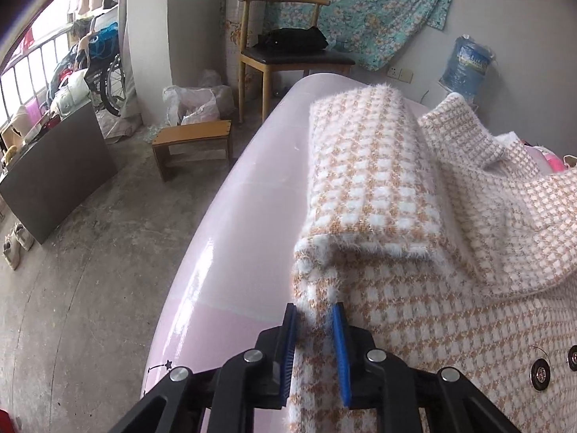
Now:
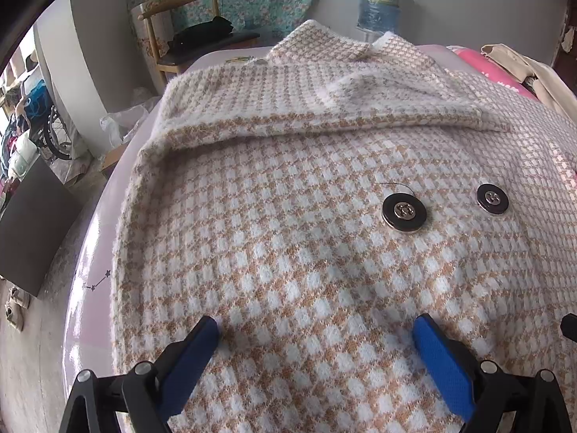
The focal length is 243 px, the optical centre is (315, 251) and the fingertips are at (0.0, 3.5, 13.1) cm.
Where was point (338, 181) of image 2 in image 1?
[510, 340]
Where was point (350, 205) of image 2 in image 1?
[513, 364]
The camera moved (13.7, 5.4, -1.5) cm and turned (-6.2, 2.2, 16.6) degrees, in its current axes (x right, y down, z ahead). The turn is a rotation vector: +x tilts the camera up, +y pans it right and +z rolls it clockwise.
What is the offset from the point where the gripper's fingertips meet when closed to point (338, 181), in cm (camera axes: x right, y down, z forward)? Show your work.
Same point in image 1: (510, 340)
Lens distortion: too large to triangulate
Depth ≈ 15.0 cm
Right of the camera ≈ 1.4 cm
Down from the camera ≈ -4.5 cm
From the fingertips = (right, down, depth) − fingertips = (1.4, -4.5, 15.0) − (0.0, 3.5, 13.1) = (1.4, -8.0, 1.9) cm
Would closing now pinch that exact spot? no
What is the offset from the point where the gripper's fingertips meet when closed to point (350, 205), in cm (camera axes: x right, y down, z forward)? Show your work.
Same point in image 1: (513, 364)
Lens distortion: too large to triangulate
Depth ≈ 14.0 cm
Right of the camera = (x − centre x) × depth ÷ focal length = (350 − 315) × 14.0 ÷ 243 = 2.0 cm
Down from the camera = (y − centre y) × depth ÷ focal length = (205 − 251) × 14.0 ÷ 243 = -2.7 cm
From the fingertips = (right, down, depth) − fingertips = (2.0, -2.7, 14.0) − (0.0, 3.5, 13.1) = (2.0, -6.2, 0.9) cm
Would closing now pinch that exact spot? no
